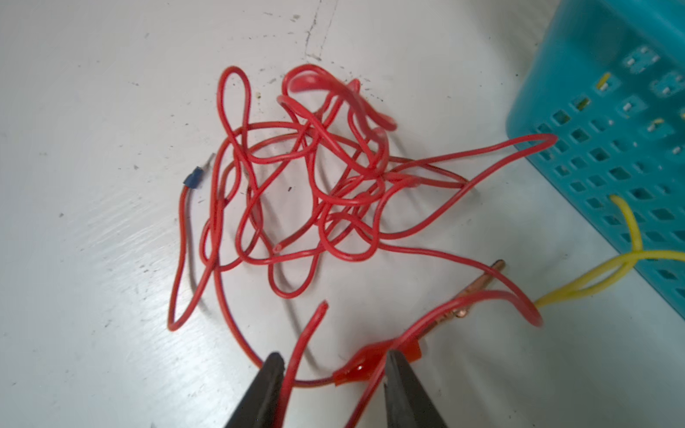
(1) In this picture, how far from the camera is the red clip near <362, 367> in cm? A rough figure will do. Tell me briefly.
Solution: The camera sees the red clip near <362, 367> at a depth of 14 cm.
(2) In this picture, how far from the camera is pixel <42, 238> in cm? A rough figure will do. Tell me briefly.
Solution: The camera sees pixel <42, 238> at a depth of 15 cm.
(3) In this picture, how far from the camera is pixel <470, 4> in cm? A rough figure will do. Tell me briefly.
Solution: The camera sees pixel <470, 4> at a depth of 20 cm.
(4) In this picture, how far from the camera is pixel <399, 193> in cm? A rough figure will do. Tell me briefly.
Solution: The camera sees pixel <399, 193> at a depth of 17 cm.
